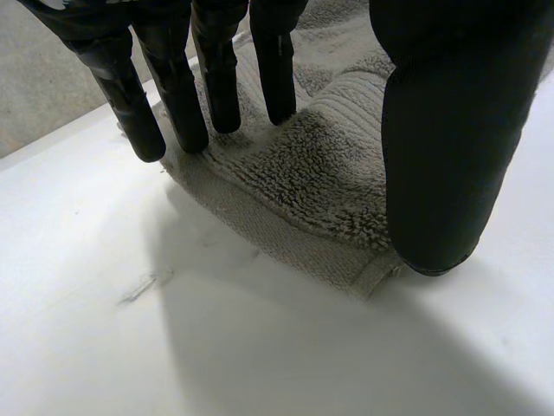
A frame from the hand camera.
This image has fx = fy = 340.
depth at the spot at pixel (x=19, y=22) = 52 centimetres.
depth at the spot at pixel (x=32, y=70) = 55 centimetres.
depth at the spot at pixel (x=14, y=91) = 55 centimetres.
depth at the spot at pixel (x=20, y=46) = 53 centimetres.
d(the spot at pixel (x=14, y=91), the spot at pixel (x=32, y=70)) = 5 centimetres.
